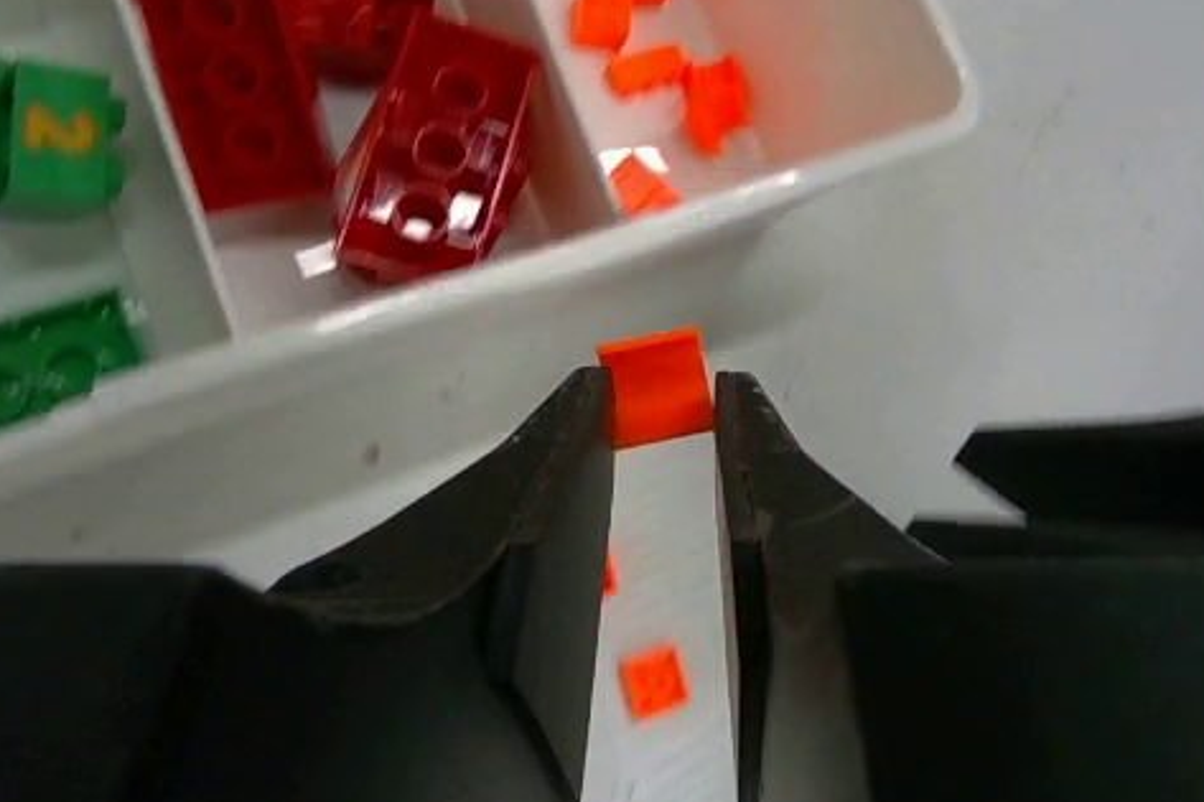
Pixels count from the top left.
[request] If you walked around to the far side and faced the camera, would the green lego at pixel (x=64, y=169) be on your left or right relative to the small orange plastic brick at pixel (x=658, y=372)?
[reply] right
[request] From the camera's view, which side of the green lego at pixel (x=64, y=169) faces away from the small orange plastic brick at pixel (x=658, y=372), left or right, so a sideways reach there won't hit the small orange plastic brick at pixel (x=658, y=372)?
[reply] left
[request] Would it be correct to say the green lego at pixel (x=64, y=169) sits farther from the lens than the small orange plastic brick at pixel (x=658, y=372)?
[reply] yes
